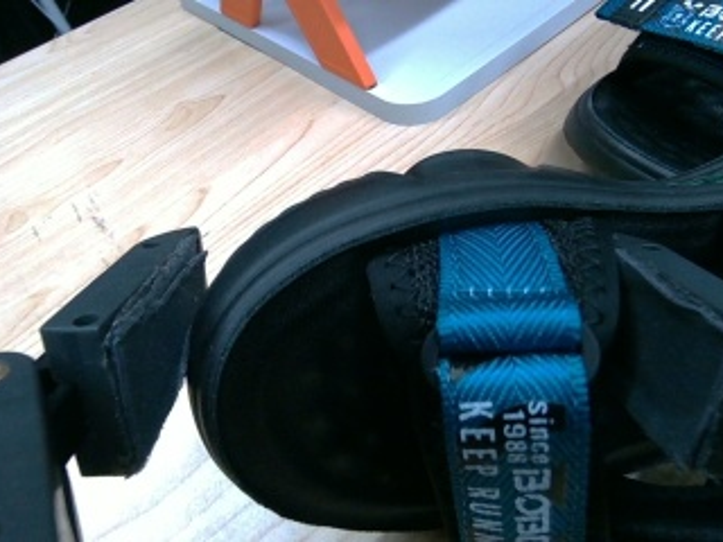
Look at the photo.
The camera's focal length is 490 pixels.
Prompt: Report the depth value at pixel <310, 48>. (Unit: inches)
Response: 10.7 in

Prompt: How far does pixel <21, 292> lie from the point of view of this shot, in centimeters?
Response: 20.9 cm

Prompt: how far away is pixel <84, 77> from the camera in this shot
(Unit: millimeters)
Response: 317 mm

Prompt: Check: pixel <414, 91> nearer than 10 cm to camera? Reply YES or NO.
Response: NO

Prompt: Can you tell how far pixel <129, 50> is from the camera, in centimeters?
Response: 33.0 cm

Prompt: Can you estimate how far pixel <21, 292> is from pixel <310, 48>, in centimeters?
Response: 18.9 cm

